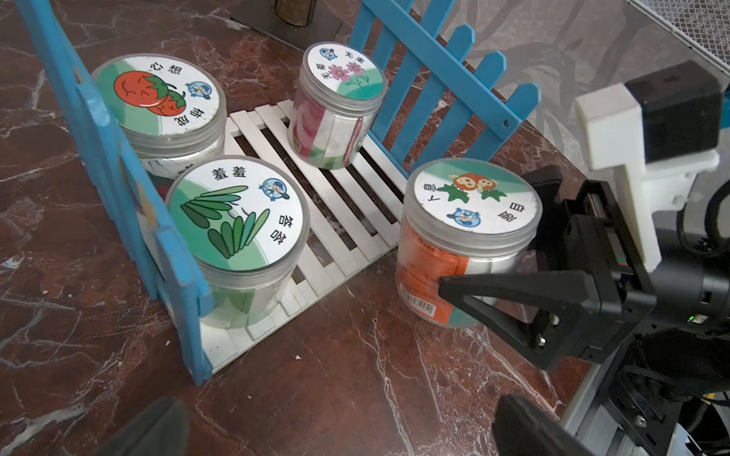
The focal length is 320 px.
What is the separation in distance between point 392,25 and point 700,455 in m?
0.522

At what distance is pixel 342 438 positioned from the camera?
0.241 metres

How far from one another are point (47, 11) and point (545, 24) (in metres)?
0.745

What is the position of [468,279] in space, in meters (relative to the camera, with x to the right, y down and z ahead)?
(0.063, 0.030, 0.206)

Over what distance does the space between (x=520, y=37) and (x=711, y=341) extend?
22.21 inches

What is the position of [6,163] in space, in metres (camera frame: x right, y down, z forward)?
(-0.299, -0.051, 0.245)

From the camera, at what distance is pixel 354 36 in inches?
14.73

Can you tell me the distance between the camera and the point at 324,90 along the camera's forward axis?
282mm

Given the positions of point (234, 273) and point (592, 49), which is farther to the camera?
point (592, 49)

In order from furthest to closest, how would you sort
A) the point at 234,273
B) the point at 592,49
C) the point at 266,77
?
the point at 592,49 > the point at 266,77 > the point at 234,273

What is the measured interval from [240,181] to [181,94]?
0.080m

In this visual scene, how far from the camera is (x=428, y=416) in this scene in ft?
0.900

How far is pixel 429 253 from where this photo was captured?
209 mm

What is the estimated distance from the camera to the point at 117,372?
8.10 inches

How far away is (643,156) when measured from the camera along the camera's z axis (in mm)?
161

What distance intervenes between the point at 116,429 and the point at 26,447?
0.045 meters

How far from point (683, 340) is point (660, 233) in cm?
23.4

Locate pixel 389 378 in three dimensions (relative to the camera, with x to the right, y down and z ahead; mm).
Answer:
(20, 121, 278)

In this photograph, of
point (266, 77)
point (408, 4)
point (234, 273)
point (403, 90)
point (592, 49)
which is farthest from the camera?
point (592, 49)

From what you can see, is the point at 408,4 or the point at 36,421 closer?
the point at 36,421

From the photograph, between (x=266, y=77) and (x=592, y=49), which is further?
(x=592, y=49)

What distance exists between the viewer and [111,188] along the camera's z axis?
14.8 centimetres

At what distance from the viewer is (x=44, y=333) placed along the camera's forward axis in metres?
0.201
